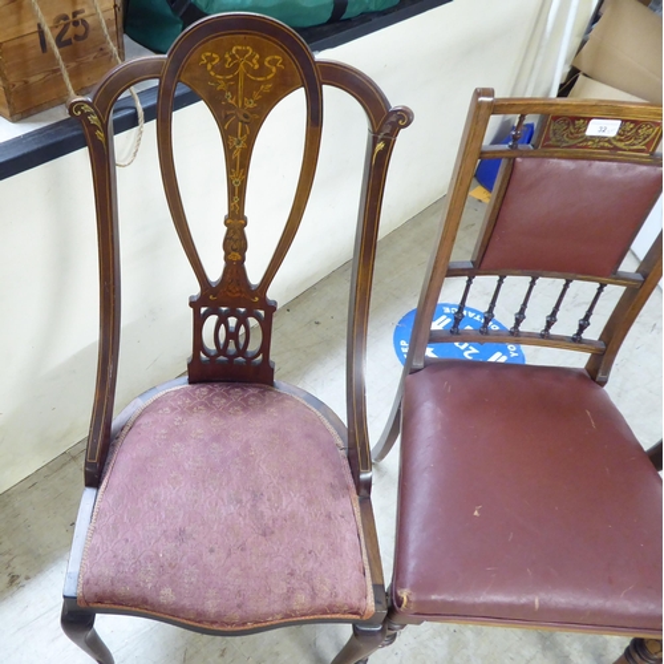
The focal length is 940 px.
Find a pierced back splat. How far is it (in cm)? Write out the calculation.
Location: (239, 122)
Endpoints: (229, 377), (245, 16)
Apparent size = sqrt((245 - 229)**2 + (377 - 16)**2) = 361 px
Real size ~ 47.0 cm
Depth = focal length * real size / apparent size = 940 * 47.0 / 361 = 122.4 cm
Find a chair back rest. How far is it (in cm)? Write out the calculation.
Location: (238, 113)
Endpoints: (94, 480), (270, 21)
Apparent size = sqrt((270 - 94)**2 + (480 - 21)**2) = 492 px
Real size ~ 63.6 cm
Depth = focal length * real size / apparent size = 940 * 63.6 / 492 = 121.5 cm
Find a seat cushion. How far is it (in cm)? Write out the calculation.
Location: (227, 514)
Endpoints: (97, 503), (357, 522)
Apparent size = sqrt((357 - 97)**2 + (522 - 503)**2) = 261 px
Real size ~ 35.5 cm
Depth = focal length * real size / apparent size = 940 * 35.5 / 261 = 127.9 cm
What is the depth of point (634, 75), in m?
2.402
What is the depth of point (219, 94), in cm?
119.7
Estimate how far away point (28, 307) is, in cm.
149.8
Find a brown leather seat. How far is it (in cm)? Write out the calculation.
Location: (525, 503)
Endpoints: (408, 376), (652, 634)
Apparent size = sqrt((652 - 408)**2 + (634 - 376)**2) = 355 px
Real size ~ 51.1 cm
Depth = focal length * real size / apparent size = 940 * 51.1 / 355 = 135.3 cm
